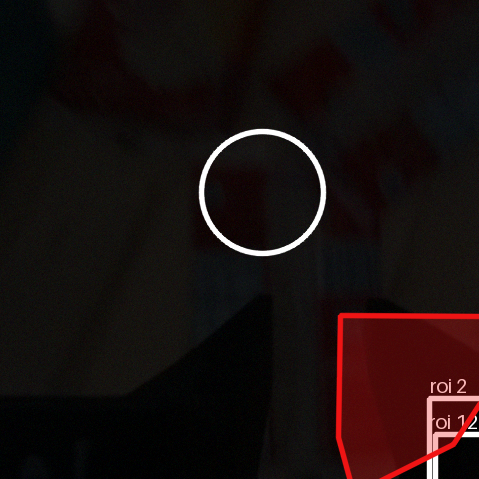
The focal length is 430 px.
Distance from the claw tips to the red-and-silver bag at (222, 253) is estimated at 13.5 cm.
